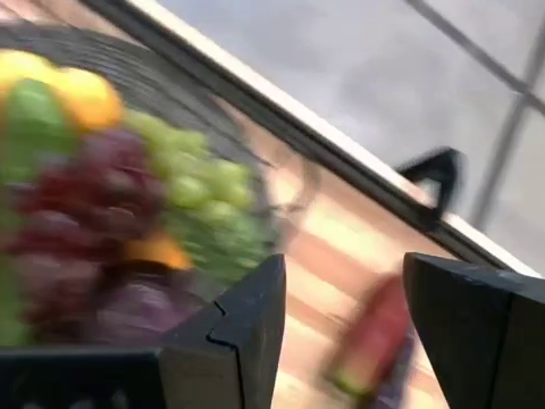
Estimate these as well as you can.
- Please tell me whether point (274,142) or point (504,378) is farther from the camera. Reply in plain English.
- Point (274,142) is further.
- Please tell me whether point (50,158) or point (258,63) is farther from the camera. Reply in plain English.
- Point (258,63) is further.
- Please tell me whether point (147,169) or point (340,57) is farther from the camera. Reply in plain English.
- Point (340,57) is further.
